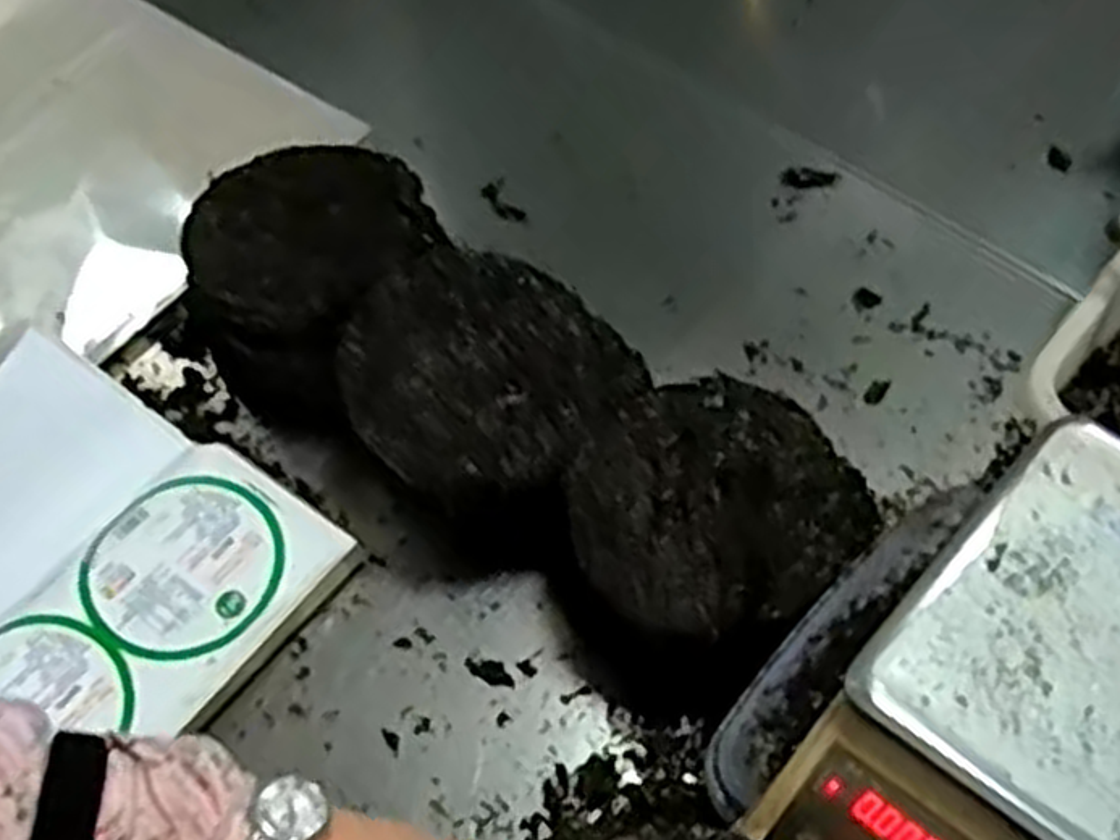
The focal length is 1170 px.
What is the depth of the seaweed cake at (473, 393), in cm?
92.1
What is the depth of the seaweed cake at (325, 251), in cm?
98.3
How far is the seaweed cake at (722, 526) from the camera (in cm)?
87.3
